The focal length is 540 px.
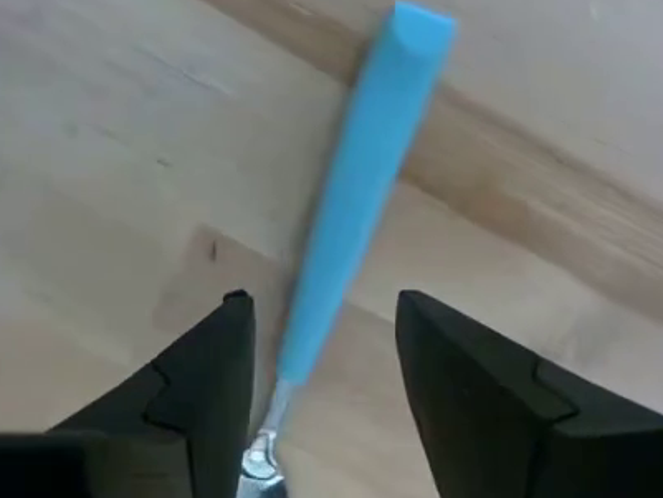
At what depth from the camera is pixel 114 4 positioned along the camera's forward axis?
0.112m

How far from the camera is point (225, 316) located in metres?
0.093

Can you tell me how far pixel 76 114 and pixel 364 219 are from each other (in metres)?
0.069

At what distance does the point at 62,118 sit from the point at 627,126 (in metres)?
0.130

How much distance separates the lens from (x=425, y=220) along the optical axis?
13.2 cm

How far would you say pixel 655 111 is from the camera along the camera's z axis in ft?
0.421

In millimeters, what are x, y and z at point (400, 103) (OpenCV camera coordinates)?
(14, -31, 114)

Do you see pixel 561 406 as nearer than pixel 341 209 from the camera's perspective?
Yes

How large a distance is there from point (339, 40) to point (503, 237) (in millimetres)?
61

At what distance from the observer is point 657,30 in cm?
12.3

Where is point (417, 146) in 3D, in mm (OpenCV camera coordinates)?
(20, -24, 126)

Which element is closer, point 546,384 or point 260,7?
point 546,384

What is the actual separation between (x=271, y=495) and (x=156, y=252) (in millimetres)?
71

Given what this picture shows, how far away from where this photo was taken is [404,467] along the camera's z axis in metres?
0.152

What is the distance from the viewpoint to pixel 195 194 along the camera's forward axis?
12.5 cm

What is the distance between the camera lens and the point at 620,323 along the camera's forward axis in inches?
5.67

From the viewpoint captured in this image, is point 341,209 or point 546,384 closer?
point 546,384

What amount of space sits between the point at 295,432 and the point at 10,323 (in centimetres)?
7.9

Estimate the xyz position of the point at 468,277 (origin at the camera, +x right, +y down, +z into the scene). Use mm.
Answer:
(33, 7, 137)

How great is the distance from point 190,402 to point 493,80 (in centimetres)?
9.7

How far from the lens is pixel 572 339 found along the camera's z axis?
14.4 centimetres
